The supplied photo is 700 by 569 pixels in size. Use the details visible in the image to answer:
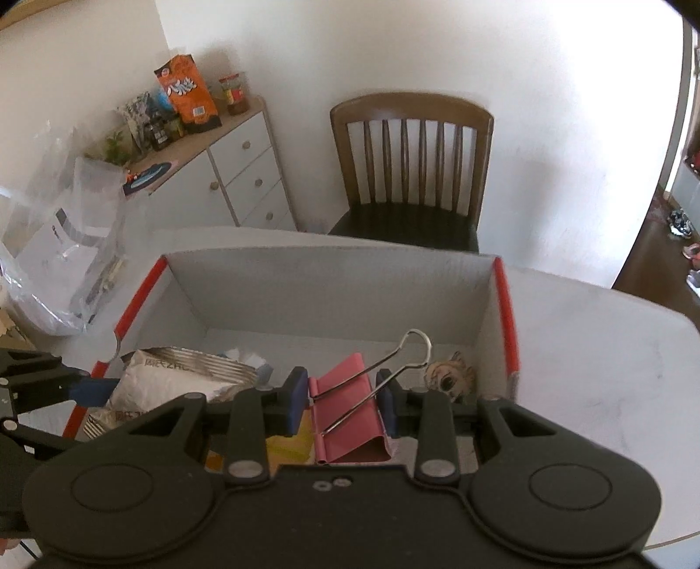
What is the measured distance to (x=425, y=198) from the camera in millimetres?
976

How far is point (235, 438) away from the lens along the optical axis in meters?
0.067

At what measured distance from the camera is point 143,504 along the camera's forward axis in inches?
1.59

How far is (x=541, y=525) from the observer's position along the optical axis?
0.036 meters

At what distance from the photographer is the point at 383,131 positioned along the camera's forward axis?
34.07 inches

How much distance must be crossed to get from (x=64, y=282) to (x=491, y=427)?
1.756 ft

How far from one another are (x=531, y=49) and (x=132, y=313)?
37.73 inches

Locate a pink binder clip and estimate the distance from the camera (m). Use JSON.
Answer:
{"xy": [350, 416], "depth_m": 0.122}

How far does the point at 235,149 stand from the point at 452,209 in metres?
0.675

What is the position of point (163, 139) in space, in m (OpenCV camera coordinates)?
(-0.545, -0.486, 0.797)

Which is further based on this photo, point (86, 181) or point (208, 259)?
point (86, 181)

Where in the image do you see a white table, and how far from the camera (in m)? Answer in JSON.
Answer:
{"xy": [591, 333], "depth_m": 0.261}

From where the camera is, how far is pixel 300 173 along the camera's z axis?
3.588 feet

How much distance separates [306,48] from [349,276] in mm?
866

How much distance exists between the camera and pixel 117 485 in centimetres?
4.3

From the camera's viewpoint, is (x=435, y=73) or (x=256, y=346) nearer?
(x=256, y=346)

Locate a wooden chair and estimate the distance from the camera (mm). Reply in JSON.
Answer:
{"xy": [411, 166], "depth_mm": 922}

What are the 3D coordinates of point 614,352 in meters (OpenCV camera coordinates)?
(0.273, 0.053, 0.240)

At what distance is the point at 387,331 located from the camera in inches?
11.04

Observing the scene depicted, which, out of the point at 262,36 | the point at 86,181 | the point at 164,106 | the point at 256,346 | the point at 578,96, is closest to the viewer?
the point at 256,346
